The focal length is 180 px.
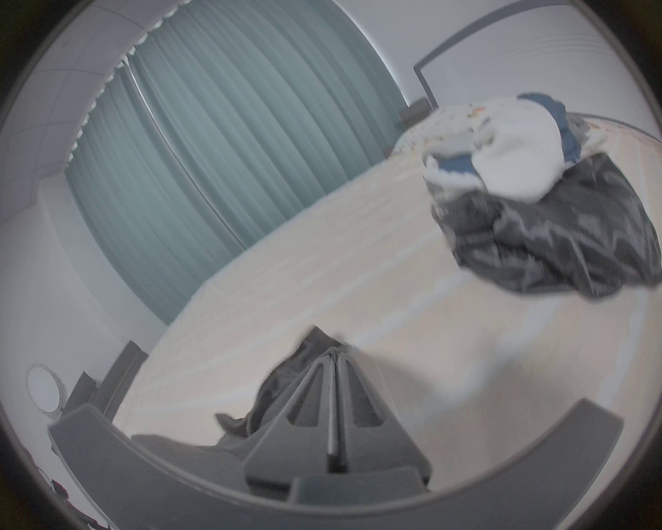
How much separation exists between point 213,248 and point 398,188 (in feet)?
5.04

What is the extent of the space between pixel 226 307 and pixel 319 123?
129.1 centimetres

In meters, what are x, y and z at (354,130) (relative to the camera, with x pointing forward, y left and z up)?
(1.119, -0.174, 0.983)

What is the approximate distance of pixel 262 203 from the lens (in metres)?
1.27

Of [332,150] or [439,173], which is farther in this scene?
[332,150]

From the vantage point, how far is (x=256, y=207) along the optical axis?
1.28 m

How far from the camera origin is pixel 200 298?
0.80 meters

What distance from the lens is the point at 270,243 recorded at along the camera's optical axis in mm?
798

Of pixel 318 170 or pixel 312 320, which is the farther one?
pixel 318 170

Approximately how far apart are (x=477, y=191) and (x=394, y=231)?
0.481 ft

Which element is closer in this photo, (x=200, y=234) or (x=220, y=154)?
(x=220, y=154)

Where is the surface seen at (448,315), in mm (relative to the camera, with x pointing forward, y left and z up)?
(124, -94, -40)

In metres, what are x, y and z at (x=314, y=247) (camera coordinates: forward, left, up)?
(0.410, 0.037, 0.039)

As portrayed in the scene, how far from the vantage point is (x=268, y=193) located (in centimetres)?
123.8

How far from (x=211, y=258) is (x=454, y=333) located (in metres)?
1.75

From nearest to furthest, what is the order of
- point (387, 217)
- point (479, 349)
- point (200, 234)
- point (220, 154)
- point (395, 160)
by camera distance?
point (479, 349), point (387, 217), point (395, 160), point (220, 154), point (200, 234)

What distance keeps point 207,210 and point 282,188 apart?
64.8cm

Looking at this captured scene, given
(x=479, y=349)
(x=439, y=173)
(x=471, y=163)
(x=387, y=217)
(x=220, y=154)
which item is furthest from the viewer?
(x=220, y=154)

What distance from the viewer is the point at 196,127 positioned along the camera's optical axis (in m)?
0.92

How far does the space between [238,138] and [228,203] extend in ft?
1.62

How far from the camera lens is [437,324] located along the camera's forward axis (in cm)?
12.4

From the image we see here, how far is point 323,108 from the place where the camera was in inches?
39.82

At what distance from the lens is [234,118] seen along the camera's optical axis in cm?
94.7
